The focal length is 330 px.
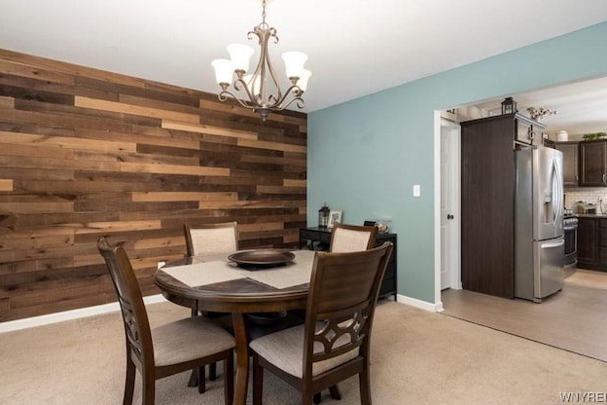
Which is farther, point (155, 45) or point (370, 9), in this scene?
point (155, 45)

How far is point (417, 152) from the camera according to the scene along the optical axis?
350 cm

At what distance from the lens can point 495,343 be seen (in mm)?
2611

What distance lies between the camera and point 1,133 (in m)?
2.82

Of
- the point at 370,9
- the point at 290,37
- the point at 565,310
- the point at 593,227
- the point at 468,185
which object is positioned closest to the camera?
the point at 370,9

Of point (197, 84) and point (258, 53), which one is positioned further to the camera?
point (197, 84)

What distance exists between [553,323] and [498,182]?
156 cm

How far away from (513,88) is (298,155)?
2.76 metres

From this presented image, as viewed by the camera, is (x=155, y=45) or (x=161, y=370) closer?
(x=161, y=370)

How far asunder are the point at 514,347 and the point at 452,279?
5.59 ft

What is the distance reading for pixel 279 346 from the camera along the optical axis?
1568 millimetres

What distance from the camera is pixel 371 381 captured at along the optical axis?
207 cm

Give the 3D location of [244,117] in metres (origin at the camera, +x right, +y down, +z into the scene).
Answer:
(-0.74, -1.07, 4.21)

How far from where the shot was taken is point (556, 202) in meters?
3.89

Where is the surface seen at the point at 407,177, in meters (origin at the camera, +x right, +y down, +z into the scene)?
(1.12, -0.27, 3.61)

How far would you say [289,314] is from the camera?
2129 millimetres

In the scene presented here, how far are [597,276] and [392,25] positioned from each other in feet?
16.2

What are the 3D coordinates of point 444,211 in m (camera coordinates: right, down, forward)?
(1.73, 0.11, 4.09)

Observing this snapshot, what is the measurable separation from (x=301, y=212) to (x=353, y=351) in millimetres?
3343

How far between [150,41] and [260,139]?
1.88 meters

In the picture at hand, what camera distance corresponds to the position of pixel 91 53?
2.88 meters

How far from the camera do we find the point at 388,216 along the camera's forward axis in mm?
3826

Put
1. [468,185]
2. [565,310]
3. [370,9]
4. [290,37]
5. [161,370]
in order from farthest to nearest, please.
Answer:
[468,185] → [565,310] → [290,37] → [370,9] → [161,370]
